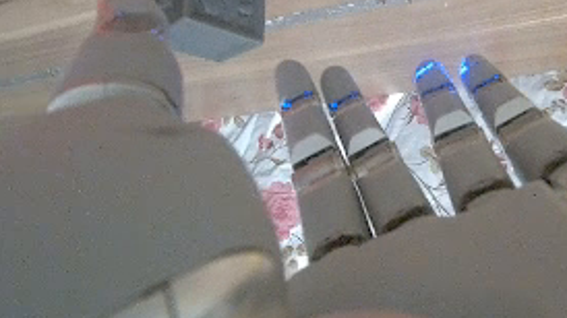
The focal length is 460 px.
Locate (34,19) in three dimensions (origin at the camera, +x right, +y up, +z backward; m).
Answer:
(-0.196, 0.109, -0.437)

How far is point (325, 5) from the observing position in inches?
14.75

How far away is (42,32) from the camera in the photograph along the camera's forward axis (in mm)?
464

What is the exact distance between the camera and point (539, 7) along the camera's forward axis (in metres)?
0.348

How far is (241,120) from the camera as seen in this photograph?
766mm

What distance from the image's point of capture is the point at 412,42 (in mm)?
437

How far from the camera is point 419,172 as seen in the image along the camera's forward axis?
0.580 m

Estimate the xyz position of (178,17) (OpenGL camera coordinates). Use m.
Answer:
(-0.058, 0.078, -0.290)

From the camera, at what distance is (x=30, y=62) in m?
0.552

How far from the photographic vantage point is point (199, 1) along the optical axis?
29.2 cm

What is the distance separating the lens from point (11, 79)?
23.90 inches

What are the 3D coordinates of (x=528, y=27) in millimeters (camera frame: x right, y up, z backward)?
(228, 112, -385)
